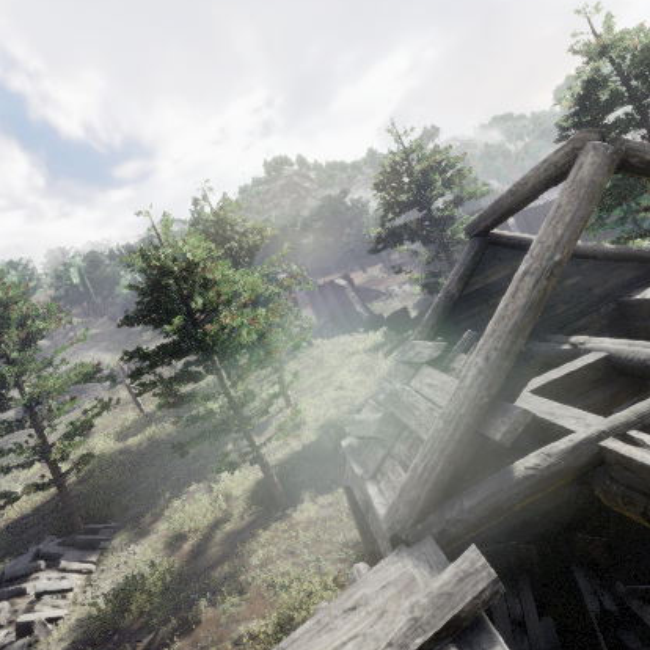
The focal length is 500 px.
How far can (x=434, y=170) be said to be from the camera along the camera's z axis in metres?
22.6

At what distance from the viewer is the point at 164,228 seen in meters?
15.6

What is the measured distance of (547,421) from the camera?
6694 millimetres

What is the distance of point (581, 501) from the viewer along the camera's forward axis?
1114 cm

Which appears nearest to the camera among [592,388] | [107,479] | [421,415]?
[421,415]

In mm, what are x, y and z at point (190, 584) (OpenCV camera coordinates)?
(-3526, 6705, 13758)

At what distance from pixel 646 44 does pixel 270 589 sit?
60.9ft

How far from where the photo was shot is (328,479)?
1651 centimetres

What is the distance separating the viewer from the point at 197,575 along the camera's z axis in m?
14.0

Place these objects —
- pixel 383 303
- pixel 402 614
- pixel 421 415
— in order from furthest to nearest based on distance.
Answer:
pixel 383 303
pixel 421 415
pixel 402 614

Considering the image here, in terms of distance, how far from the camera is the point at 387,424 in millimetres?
8290

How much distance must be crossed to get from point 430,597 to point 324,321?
42.6m

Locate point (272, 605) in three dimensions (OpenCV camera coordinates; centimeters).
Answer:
(-121, 630, 1207)

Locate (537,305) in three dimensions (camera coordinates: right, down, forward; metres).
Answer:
(2.42, -0.25, 5.80)

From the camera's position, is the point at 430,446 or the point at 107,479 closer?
the point at 430,446

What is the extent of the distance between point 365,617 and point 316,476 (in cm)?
1266

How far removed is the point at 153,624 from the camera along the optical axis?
42.3 ft

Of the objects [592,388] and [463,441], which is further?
[592,388]

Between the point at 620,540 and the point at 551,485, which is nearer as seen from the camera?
the point at 551,485

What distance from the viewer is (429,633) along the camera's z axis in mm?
4018

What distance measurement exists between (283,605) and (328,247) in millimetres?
66479

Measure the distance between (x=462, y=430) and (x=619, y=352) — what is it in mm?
3847

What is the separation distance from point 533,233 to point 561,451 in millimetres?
38962
